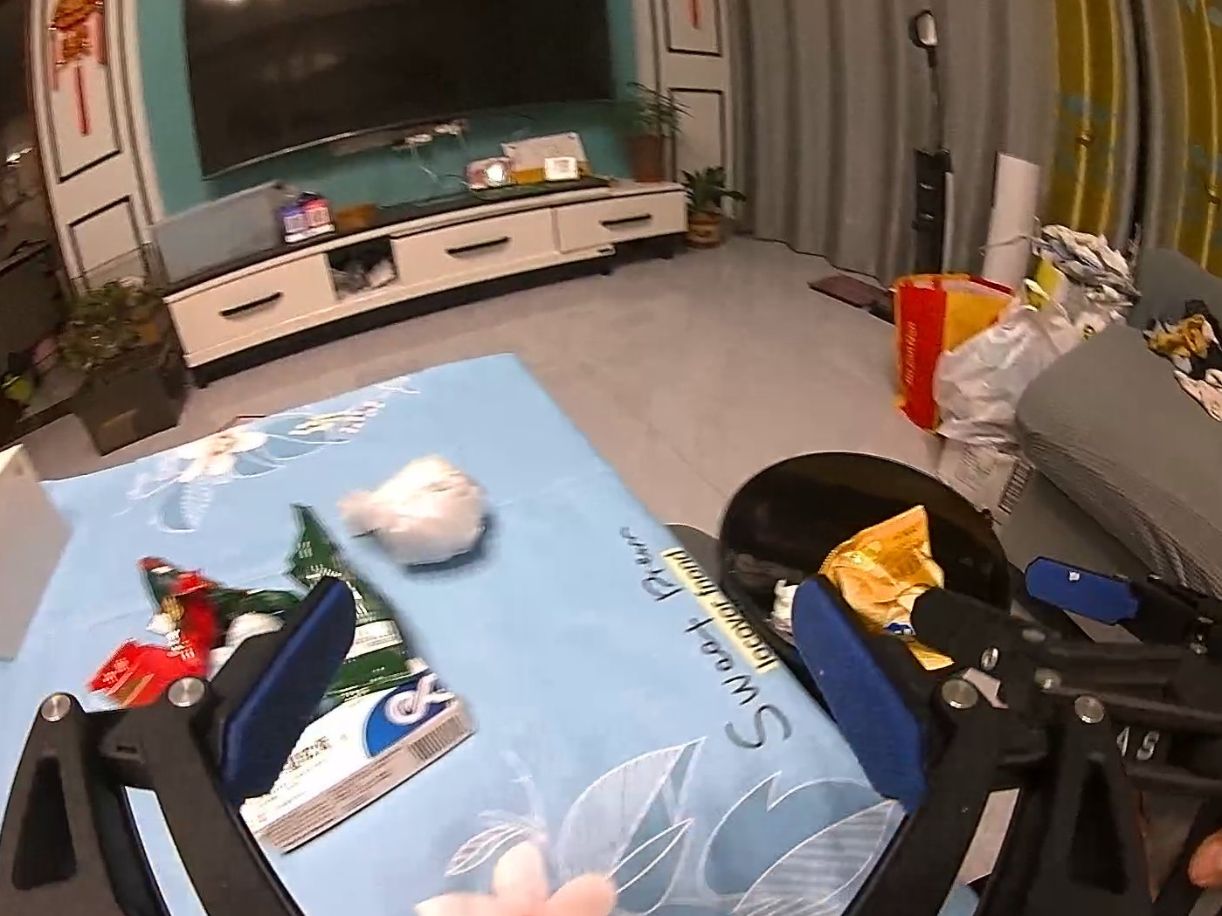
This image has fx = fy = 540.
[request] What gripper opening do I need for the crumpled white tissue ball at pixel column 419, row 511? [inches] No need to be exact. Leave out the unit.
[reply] 3
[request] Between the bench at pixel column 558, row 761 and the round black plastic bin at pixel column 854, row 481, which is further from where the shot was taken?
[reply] round black plastic bin
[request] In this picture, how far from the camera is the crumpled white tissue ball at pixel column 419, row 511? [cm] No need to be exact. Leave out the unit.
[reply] 32
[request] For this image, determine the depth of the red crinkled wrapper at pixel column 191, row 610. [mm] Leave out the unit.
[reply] 260
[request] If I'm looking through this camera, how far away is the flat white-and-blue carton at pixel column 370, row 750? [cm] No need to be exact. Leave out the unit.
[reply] 22
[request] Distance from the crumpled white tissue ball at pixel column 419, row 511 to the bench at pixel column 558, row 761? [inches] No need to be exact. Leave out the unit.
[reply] 7
